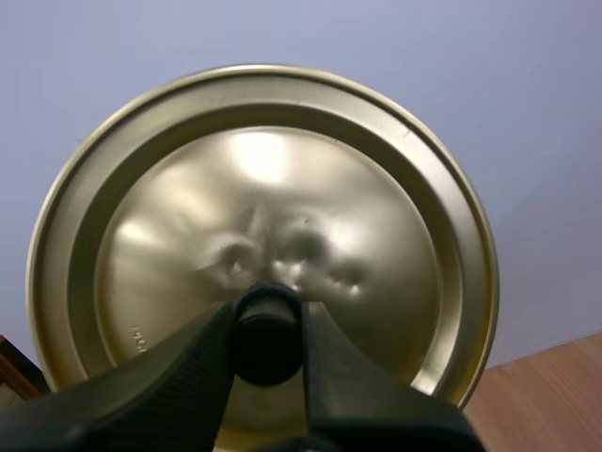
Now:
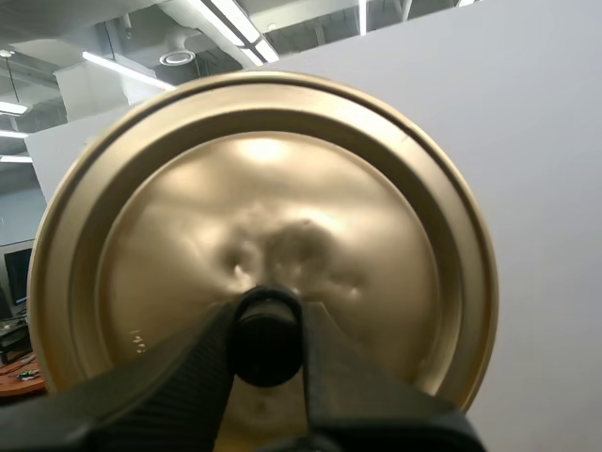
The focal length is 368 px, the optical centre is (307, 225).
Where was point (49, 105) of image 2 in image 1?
out of view
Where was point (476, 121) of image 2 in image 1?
out of view
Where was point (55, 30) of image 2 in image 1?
out of view
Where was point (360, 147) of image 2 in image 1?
moved
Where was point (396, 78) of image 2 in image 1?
out of view
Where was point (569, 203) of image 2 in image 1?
[477, 32]
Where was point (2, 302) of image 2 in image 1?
out of view
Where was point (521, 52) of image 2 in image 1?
out of view
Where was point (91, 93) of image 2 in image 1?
out of view
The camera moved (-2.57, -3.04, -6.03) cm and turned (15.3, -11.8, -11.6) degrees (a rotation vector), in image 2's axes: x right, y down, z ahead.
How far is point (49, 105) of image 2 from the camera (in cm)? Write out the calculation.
Match in image 1: out of view, so can't triangulate
Depth ~ 378.5 cm
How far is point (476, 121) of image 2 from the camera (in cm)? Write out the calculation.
Match in image 1: out of view, so can't triangulate
Depth ~ 44.2 cm
